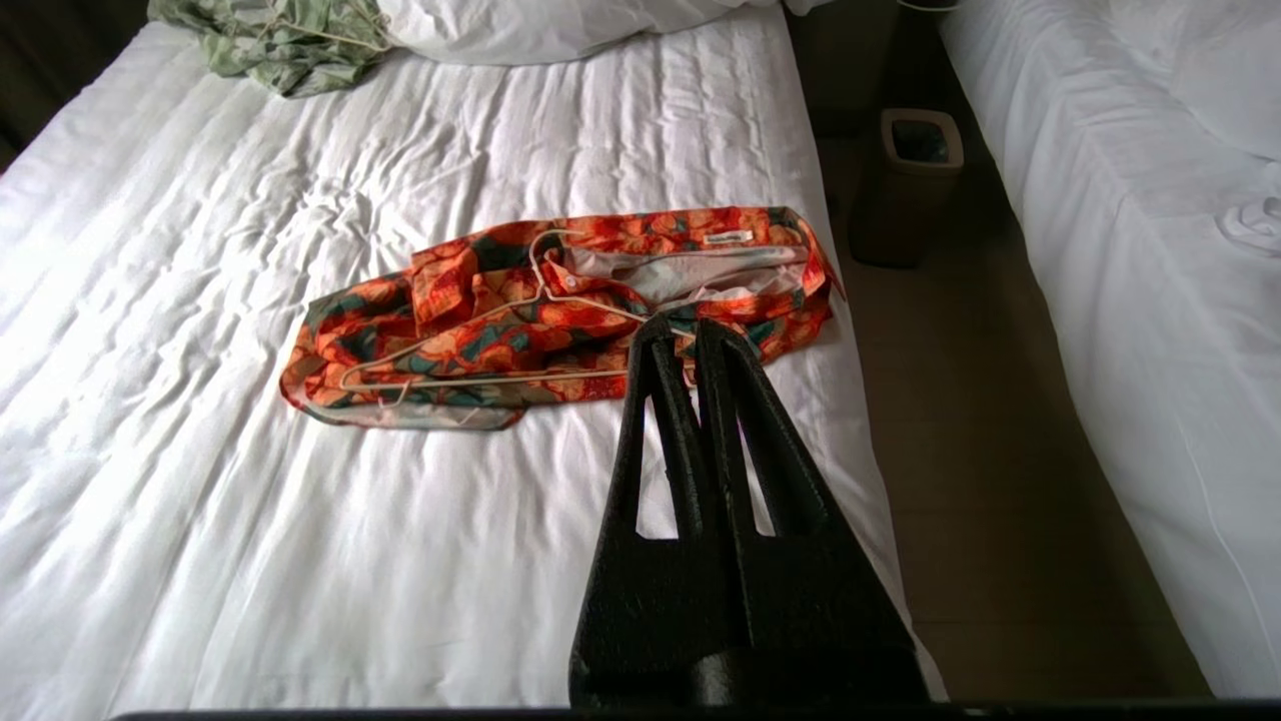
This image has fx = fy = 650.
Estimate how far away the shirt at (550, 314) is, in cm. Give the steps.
Actual size ≈ 60.6 cm
Edge pixels: (282, 379), (820, 250)
Size in pixels = sqrt((820 - 282)^2 + (379 - 250)^2) = 553 px
Distance from the camera = focal length * actual size / size in pixels = 650 * 60.6 / 553 = 71.2 cm
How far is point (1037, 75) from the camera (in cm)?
116.1
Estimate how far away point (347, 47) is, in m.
1.053
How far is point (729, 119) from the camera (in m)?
0.955
